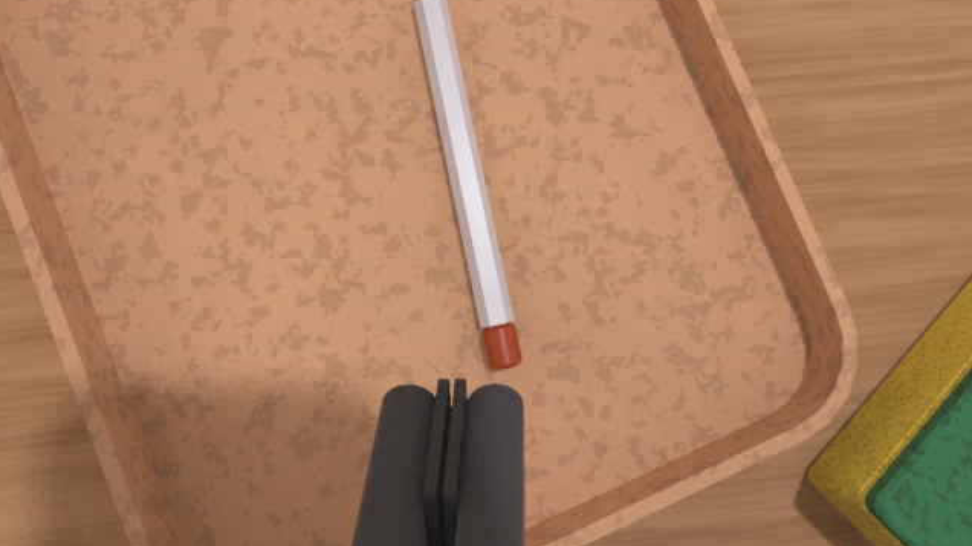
What translation of the gripper, in its own frame, lands the fingertips on the spot at pixel 72,83? [centimeters] Just the number. Count right and down and forward as positive.
=> -10, -1, 10
how far is the spot at pixel 366,130 off the gripper centerline, left or right? [centimeters] Just the number. Use signs: + is right.
=> -3
from the fingertips, is the pencil near 465,173 under 20 cm away
(yes/no)
=> Yes.
How much space is there between your fingertips and the tray near 309,181? [centimeters] Just the number.
=> 10
From this vantage point, how far off is the spot at pixel 366,130? [centimeters] Just the number.
=> 21
